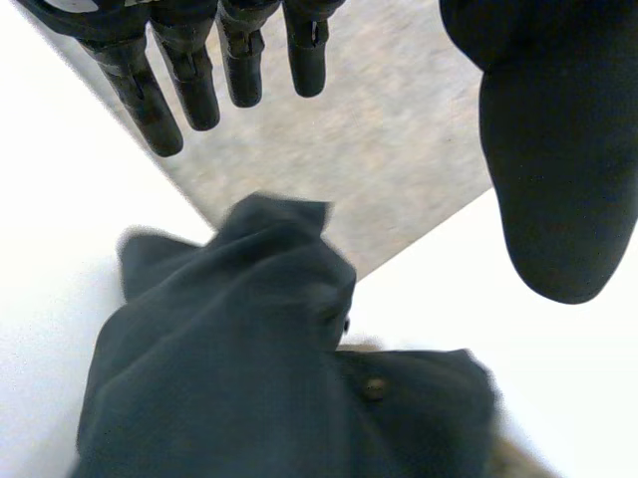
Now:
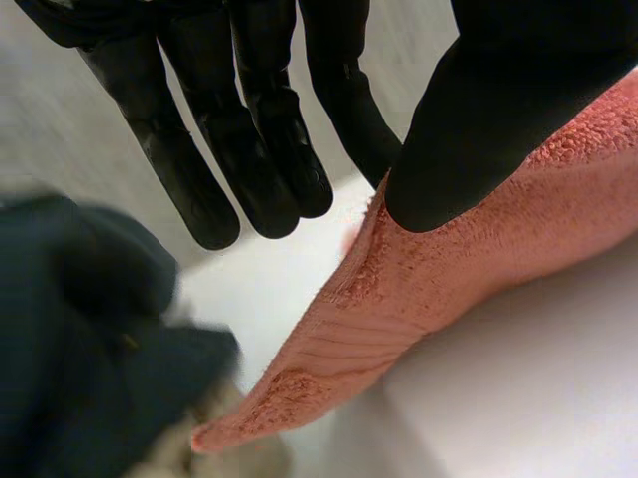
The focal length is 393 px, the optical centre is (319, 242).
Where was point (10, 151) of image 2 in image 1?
[205, 168]
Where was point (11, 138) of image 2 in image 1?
[204, 156]
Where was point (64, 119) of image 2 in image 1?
[245, 127]
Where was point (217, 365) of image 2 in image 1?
[485, 413]
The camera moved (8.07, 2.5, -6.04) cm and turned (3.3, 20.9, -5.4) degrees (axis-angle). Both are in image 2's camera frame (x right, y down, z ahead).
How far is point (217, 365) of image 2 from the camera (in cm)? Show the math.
In image 1: (485, 413)
Lens distortion: small
With the camera's turn undone = (485, 413) rotated by (-3.3, -20.9, 5.4) degrees = (318, 435)
Shift in x = 318 − 217 = 101 px
Pixels from centre = 318 − 319 = -1 px
Depth = (focal length × move right − pixels from centre × move ahead) ÷ shift = (393 × 8.07 − (-1) × (-6.04)) ÷ 101 = (3171.51 − 6.04) ÷ 101 = 3165.47 ÷ 101 = 31.3 cm
